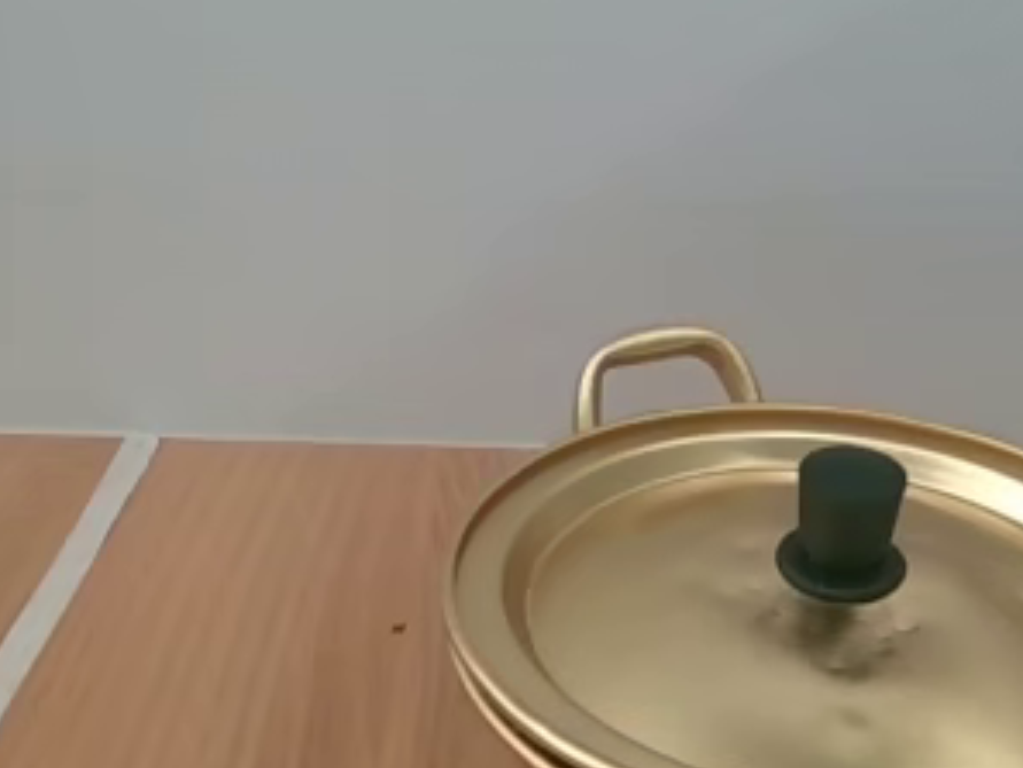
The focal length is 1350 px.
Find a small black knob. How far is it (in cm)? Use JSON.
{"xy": [838, 559], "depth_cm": 28.0}
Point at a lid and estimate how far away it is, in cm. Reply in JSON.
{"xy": [831, 628], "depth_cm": 27.3}
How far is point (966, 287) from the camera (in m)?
0.47
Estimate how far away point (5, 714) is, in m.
0.35
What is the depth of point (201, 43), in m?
0.42
